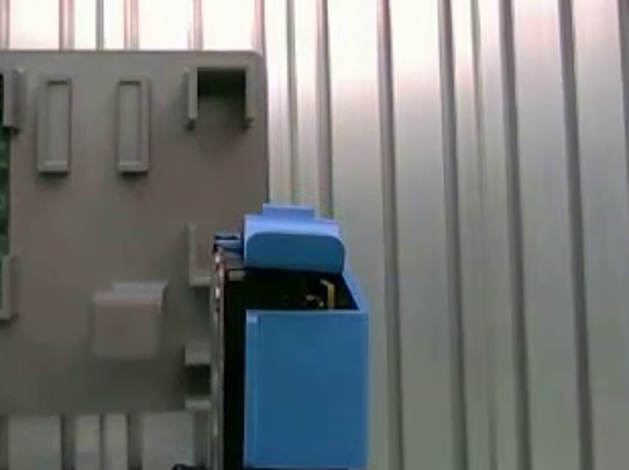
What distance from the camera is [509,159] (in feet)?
1.710

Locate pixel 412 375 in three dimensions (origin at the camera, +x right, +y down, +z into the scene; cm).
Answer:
(5.9, 8.5, 51.4)

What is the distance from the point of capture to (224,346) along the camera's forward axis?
136 mm

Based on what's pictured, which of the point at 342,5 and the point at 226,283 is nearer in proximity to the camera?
the point at 226,283

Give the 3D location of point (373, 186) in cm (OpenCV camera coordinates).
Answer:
(3.6, -3.1, 50.7)

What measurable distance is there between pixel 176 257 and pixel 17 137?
0.392ft

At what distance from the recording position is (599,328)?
53.1cm

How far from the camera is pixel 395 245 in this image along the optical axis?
0.510 meters

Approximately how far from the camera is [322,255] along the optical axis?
0.140m

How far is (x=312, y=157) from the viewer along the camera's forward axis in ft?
1.644

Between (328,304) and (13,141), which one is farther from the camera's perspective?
(13,141)

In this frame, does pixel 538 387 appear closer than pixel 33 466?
No

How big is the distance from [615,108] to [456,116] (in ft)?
0.342

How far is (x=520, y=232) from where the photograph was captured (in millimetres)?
522

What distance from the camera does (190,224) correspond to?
47.6cm

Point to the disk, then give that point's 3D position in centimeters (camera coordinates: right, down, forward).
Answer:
(302,361), at (-0.2, 2.0, 13.0)

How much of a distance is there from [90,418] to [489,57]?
13.10 inches

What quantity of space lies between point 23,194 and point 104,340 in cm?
16.5

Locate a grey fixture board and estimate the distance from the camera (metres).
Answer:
(90,230), 0.473 metres
